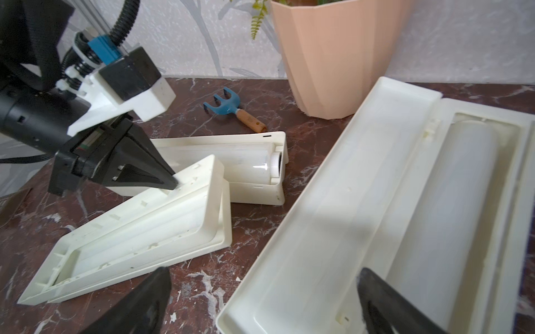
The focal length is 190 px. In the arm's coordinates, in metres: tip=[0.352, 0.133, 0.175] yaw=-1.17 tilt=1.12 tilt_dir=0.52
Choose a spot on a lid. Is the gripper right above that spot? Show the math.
Lid: pixel (164, 224)
Where the gripper would land: (287, 294)
Offset right in the image ≈ -0.158 m
Offset up in the image ≈ 0.076 m
Image right, in the arm's axes = (cos(yaw), sin(yaw)) = (cos(-1.17), sin(-1.17)) = (0.390, -0.921)
Image up, in the arm's axes = (-sin(yaw), cos(yaw)) = (0.921, 0.390)
Move = offset right × image right + offset up × image up = -0.158 × (0.390, -0.921) + 0.076 × (0.921, 0.390) = (0.008, 0.175) m
Target = tip + move = (0.352, 0.133) + (0.008, 0.175) = (0.360, 0.308) m
Length of the move = √(0.008² + 0.175²) = 0.175 m
Lined up (within 0.02 m)? 0.175 ≥ 0.02, so no
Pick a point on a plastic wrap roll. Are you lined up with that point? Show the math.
Plastic wrap roll: pixel (430, 261)
Where the gripper would land: (287, 294)
Offset right in the image ≈ 0.126 m
Offset up in the image ≈ 0.023 m
Image right, in the arm's axes = (cos(yaw), sin(yaw)) = (cos(-1.17), sin(-1.17)) = (0.390, -0.921)
Image up, in the arm's axes = (-sin(yaw), cos(yaw)) = (0.921, 0.390)
Move = offset right × image right + offset up × image up = 0.126 × (0.390, -0.921) + 0.023 × (0.921, 0.390) = (0.070, -0.107) m
Target = tip + move = (0.352, 0.133) + (0.070, -0.107) = (0.422, 0.026) m
Length of the move = √(0.070² + (-0.107)²) = 0.128 m
Lined up (within 0.02 m)? 0.128 ≥ 0.02, so no
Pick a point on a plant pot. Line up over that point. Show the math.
Plant pot: pixel (337, 38)
Where the gripper would land: (287, 294)
Offset right in the image ≈ 0.092 m
Offset up in the image ≈ 0.245 m
Image right, in the arm's axes = (cos(yaw), sin(yaw)) = (cos(-1.17), sin(-1.17)) = (0.390, -0.921)
Image up, in the arm's axes = (-sin(yaw), cos(yaw)) = (0.921, 0.390)
Move = offset right × image right + offset up × image up = 0.092 × (0.390, -0.921) + 0.245 × (0.921, 0.390) = (0.262, 0.011) m
Target = tip + move = (0.352, 0.133) + (0.262, 0.011) = (0.614, 0.144) m
Length of the move = √(0.262² + 0.011²) = 0.262 m
Lined up before the move (within 0.02 m)? 0.262 ≥ 0.02, so no
